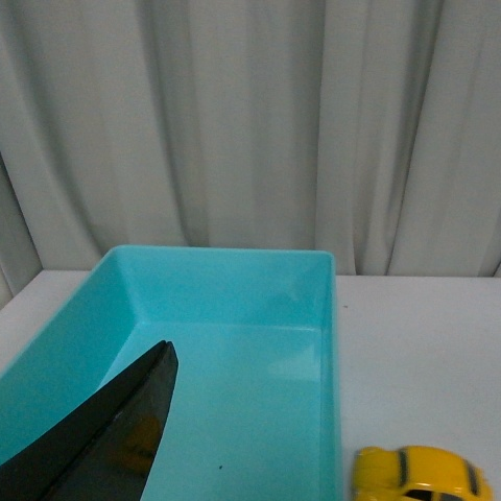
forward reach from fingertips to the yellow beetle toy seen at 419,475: 10.1 cm
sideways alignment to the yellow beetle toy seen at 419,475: Right 7.6 cm
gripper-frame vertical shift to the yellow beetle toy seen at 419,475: Down 21.5 cm
